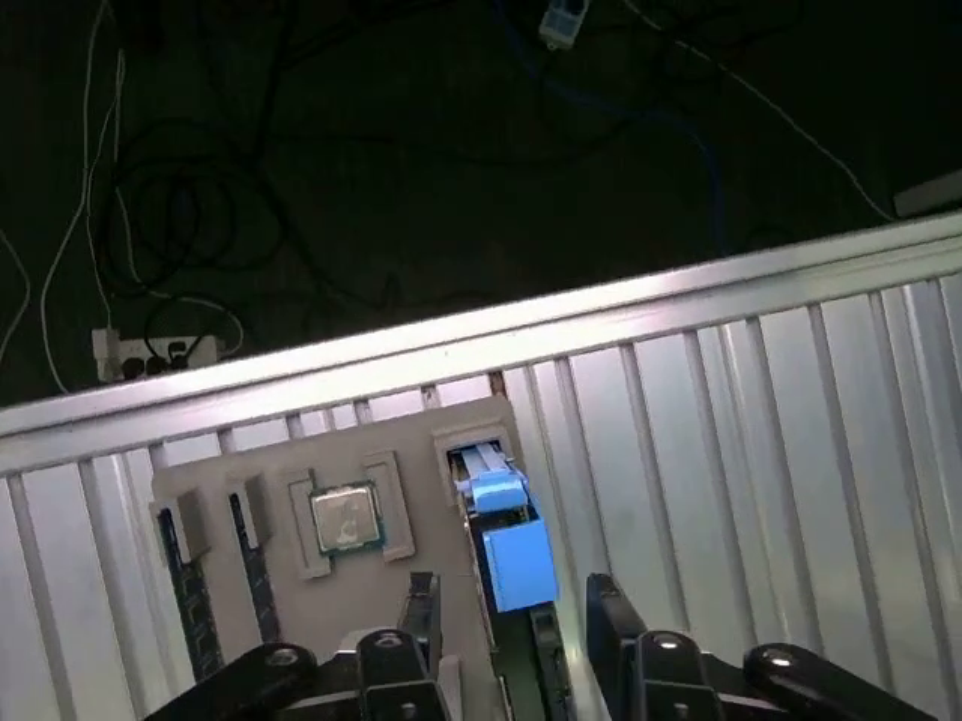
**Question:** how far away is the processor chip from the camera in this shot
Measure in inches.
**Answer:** 12.7 inches

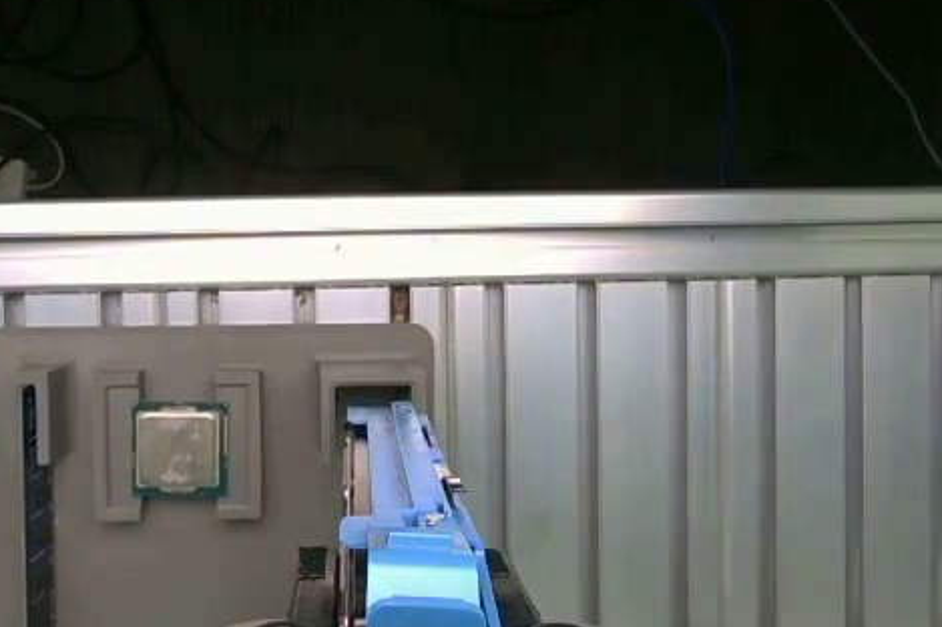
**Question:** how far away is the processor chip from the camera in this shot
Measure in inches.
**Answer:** 12.2 inches

